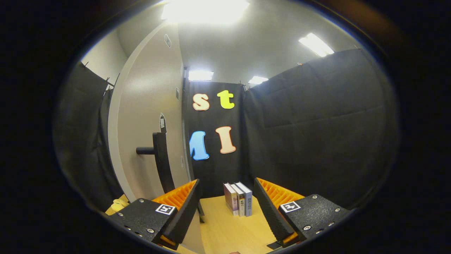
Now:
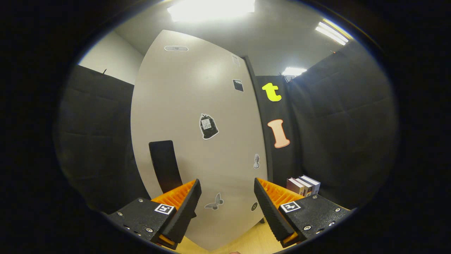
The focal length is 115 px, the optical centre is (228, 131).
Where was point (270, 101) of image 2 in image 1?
[222, 108]
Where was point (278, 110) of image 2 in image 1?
[228, 117]
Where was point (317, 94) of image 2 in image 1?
[269, 105]
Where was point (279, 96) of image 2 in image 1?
[233, 104]
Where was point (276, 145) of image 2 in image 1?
[222, 151]
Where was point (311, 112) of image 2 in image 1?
[260, 122]
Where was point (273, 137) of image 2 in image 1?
[218, 143]
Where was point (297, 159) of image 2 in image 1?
[242, 165]
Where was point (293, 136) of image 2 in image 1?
[240, 143]
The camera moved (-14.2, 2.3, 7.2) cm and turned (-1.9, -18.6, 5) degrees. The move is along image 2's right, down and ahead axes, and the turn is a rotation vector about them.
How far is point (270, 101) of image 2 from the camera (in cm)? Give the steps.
In image 1: (222, 108)
Lens distortion: too large to triangulate
Depth ≈ 113.5 cm
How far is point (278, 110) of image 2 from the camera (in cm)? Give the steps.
In image 1: (228, 117)
Lens distortion: too large to triangulate
Depth ≈ 110.9 cm
